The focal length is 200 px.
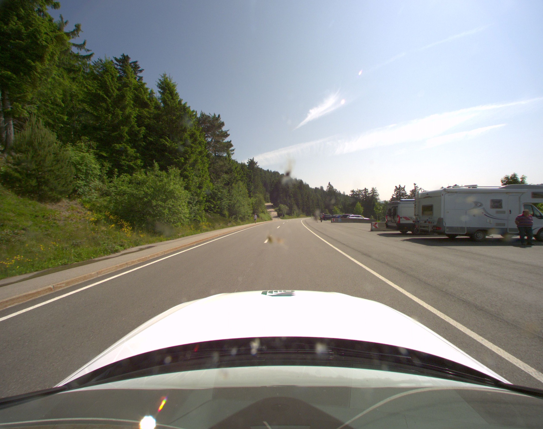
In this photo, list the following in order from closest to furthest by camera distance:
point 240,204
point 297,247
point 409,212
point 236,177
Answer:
point 297,247 < point 409,212 < point 240,204 < point 236,177

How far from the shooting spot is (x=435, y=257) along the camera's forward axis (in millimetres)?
7050

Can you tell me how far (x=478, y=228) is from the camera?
35.5ft

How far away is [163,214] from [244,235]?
561 centimetres

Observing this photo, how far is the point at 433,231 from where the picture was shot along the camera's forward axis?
451 inches

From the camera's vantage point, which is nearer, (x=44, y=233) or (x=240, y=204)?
(x=44, y=233)

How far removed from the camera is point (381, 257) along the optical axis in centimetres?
713

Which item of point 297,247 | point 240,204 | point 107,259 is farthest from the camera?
point 240,204

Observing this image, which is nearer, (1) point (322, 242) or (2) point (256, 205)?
(1) point (322, 242)

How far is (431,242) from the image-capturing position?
10.8m

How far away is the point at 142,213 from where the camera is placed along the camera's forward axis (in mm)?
14766

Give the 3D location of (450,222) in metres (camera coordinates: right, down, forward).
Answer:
(9.43, 0.51, 10.92)

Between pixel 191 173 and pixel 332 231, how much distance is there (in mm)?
15228

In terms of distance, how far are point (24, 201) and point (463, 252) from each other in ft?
59.0

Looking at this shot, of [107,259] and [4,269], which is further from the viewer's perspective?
[107,259]

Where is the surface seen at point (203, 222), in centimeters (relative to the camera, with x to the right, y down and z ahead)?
(-804, 99, 2290)

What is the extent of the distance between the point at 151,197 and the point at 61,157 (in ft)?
14.7

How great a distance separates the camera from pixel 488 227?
35.4ft

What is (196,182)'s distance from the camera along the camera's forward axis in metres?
20.9

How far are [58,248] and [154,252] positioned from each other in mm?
3028

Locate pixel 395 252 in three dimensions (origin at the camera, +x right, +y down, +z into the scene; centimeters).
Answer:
(476, 153, 807)

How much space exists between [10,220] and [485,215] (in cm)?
2084

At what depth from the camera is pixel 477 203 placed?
10830 millimetres
